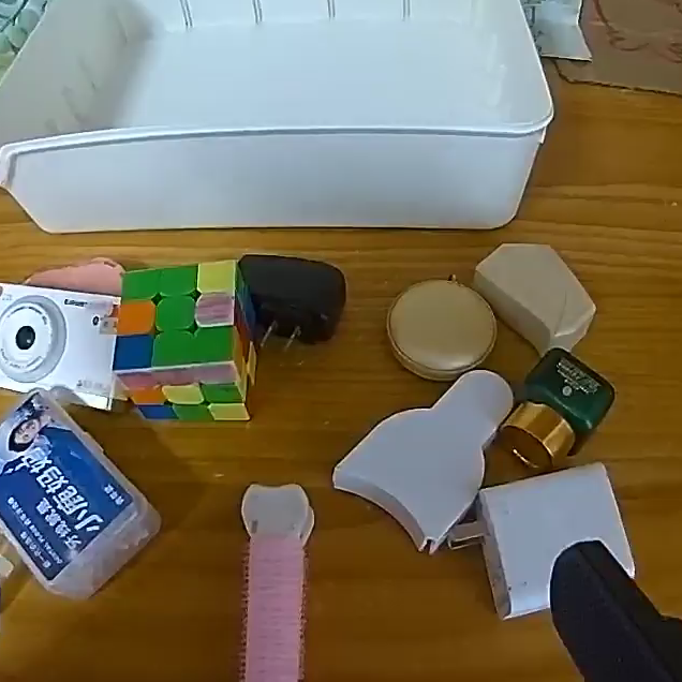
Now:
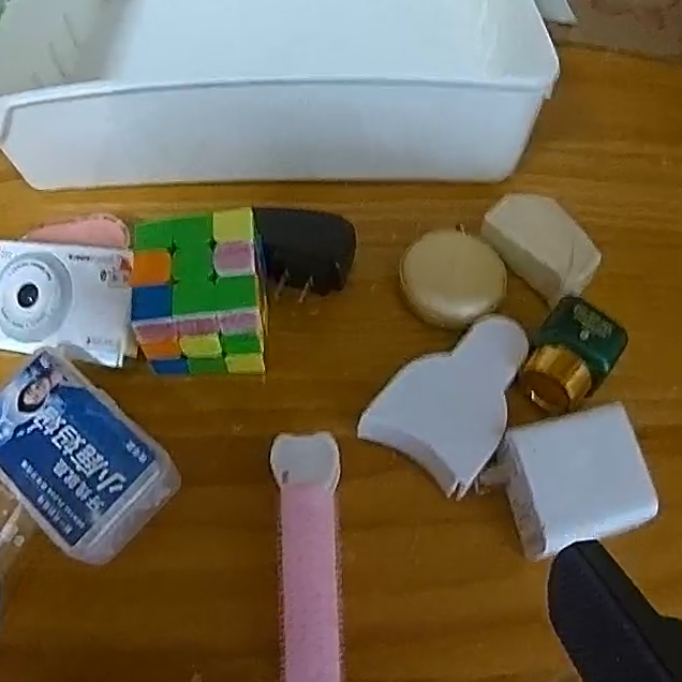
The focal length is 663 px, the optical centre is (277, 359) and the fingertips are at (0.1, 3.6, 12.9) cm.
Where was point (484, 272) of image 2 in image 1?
[472, 324]
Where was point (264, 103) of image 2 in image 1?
[262, 151]
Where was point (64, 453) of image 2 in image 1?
[48, 492]
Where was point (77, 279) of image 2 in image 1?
[72, 324]
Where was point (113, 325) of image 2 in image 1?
[103, 370]
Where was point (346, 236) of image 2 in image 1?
[336, 286]
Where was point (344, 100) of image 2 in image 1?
[341, 148]
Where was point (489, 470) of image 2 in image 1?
[462, 526]
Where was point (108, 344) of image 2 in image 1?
[99, 388]
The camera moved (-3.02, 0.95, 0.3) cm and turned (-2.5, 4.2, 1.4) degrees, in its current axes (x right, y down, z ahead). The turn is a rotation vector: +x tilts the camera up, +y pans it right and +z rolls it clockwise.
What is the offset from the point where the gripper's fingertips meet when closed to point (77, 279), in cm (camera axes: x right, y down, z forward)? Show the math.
Match in image 1: (72, 324)
Lens distortion: small
With the camera's turn undone = (72, 324) rotated by (2.5, -4.2, -1.4) degrees = (15, 299)
Disparity in x = 15 - 77 = -62 px
Pixels from centre = 15 - 277 = -262 px
Depth = (focal length * move right - pixels from centre * move ahead) / disparity = (663 * (-3.02) - (-262) * 0.3) / (-62) = (-2002.26 - (-78.6)) / (-62) = -1923.66 / (-62) = 31.0 cm
Right of the camera: about -9.7 cm
Down from the camera: about -3.9 cm
Offset = (right, down, depth) - fingertips = (-9.7, -3.9, 31.0) - (0.1, 3.6, 12.9) = (-9.8, -7.5, 18.1) cm
Is that point where the fingertips would close? no
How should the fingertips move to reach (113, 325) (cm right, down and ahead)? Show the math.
Match in image 1: (103, 370)
Lens distortion: small
With the camera's turn undone = (103, 370) rotated by (2.5, -4.2, -1.4) degrees = (50, 346)
Disparity in x = 50 - 113 = -63 px
Pixels from centre = 50 - 277 = -227 px
Depth = (focal length * move right - pixels from centre * move ahead) / disparity = (663 * (-3.02) - (-227) * 0.3) / (-63) = (-2002.26 - (-68.1)) / (-63) = -1934.16 / (-63) = 30.7 cm
Right of the camera: about -7.8 cm
Down from the camera: about -1.6 cm
Offset = (right, down, depth) - fingertips = (-7.8, -1.6, 30.7) - (0.1, 3.6, 12.9) = (-7.9, -5.2, 17.8) cm
Is that point where the fingertips would close? no
